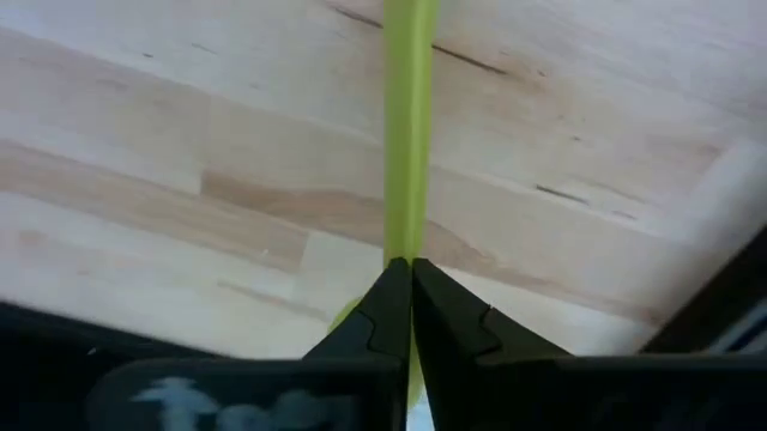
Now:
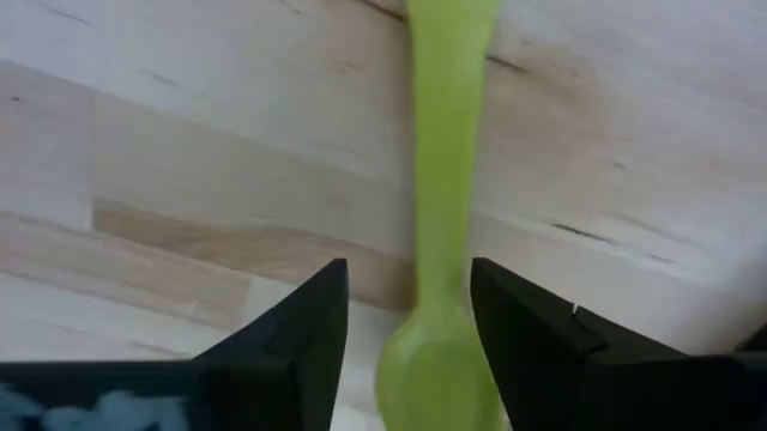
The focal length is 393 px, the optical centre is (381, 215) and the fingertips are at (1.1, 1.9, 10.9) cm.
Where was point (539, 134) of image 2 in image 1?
[517, 118]
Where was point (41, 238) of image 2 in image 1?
[164, 200]
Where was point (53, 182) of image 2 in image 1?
[176, 159]
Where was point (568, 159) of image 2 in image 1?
[540, 136]
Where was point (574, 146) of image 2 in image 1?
[543, 126]
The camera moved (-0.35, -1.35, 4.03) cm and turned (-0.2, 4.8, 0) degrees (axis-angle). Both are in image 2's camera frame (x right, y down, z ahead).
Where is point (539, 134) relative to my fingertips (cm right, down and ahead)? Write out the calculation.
In image 1: (517, 118)
Lens distortion: small
Corrected for the turn = (517, 118) rotated by (0.2, -4.8, 0) degrees = (481, 119)
Disparity in x = 481 - 539 = -58 px
Pixels from centre = 481 - 381 = 100 px
Depth = (focal length * move right - pixels from centre * move ahead) / disparity = (393 * (-0.35) - 100 * 4.03) / (-58) = (-137.55 - 403) / (-58) = -540.55 / (-58) = 9.3 cm
Right of the camera = (x - centre x) * depth / focal length = (539 - 381) * 9.3 / 393 = 3.7 cm
Down from the camera = (y - centre y) * depth / focal length = (134 - 215) * 9.3 / 393 = -1.9 cm
Offset = (right, down, depth) - fingertips = (3.7, -1.9, 9.3) - (1.1, 1.9, 10.9) = (2.6, -3.8, -1.6) cm
Between the fingers? no
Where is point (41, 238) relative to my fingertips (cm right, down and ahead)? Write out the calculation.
In image 1: (164, 200)
Lens distortion: small
Corrected for the turn = (164, 200) rotated by (0.2, -4.8, 0) degrees = (119, 198)
Disparity in x = 119 - 41 = 78 px
Pixels from centre = 119 - 381 = -262 px
Depth = (focal length * move right - pixels from centre * move ahead) / disparity = (393 * (-0.35) - (-262) * 4.03) / 78 = (-137.55 - (-1055.86)) / 78 = 918.31 / 78 = 11.8 cm
Right of the camera ~ -10.4 cm
Down from the camera ~ 0.7 cm
Offset = (right, down, depth) - fingertips = (-10.4, 0.7, 11.8) - (1.1, 1.9, 10.9) = (-11.5, -1.2, 0.9) cm
Between the fingers? no
